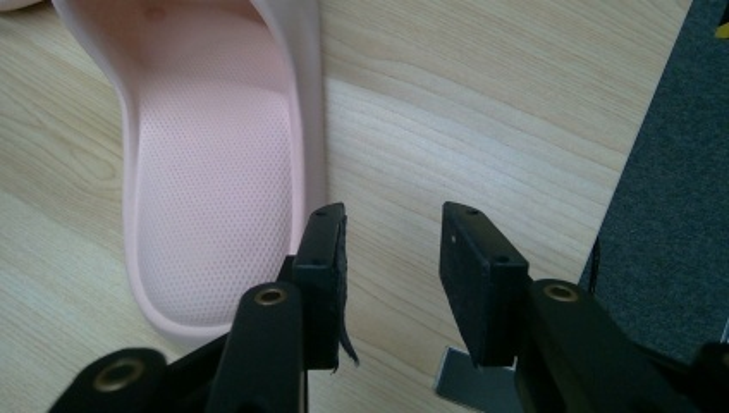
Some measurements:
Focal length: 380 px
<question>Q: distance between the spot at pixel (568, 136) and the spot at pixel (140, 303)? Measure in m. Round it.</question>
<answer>0.22 m</answer>
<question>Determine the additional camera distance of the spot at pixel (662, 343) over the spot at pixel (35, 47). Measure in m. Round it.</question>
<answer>0.59 m</answer>
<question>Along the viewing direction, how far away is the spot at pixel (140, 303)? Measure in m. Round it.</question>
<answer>0.15 m</answer>
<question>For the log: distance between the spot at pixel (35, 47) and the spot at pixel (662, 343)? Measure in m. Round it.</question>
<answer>1.11 m</answer>
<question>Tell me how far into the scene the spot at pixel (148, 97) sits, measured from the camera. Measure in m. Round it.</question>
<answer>0.17 m</answer>
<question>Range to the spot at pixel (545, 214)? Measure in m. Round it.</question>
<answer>0.18 m</answer>
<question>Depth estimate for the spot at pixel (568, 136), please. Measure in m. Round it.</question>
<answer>0.19 m</answer>
